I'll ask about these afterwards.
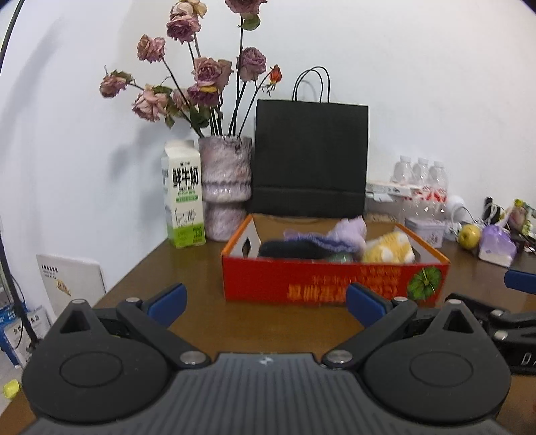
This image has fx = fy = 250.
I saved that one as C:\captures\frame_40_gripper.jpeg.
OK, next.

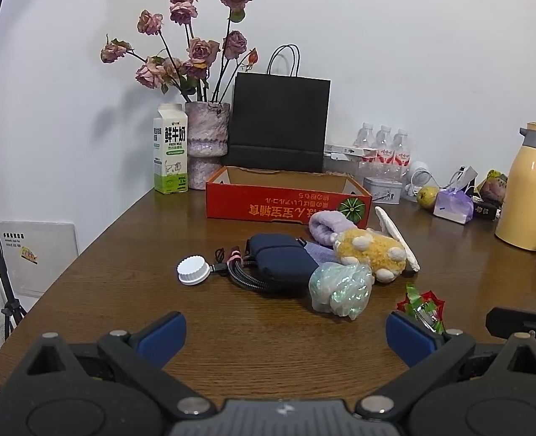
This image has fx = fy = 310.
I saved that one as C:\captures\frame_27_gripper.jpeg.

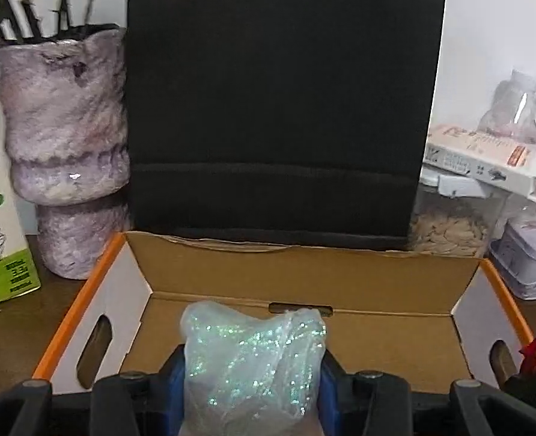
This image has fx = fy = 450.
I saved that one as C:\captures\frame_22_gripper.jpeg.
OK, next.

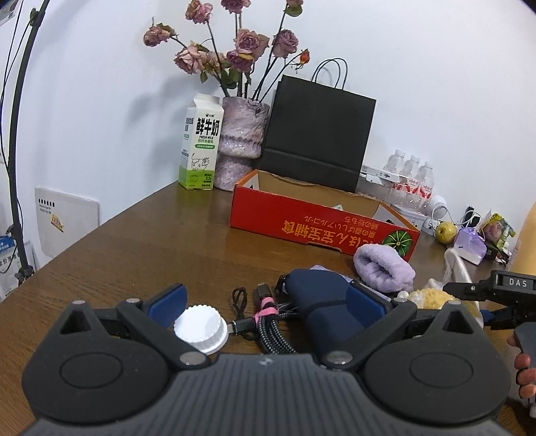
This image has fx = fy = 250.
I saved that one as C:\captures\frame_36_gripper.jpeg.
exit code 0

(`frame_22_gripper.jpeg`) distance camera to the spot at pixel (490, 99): 46 cm.
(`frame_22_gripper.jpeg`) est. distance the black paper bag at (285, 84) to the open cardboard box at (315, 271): 16 cm.
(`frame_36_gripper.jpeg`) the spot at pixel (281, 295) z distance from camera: 26 cm.
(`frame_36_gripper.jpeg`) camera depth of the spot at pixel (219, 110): 54 cm.
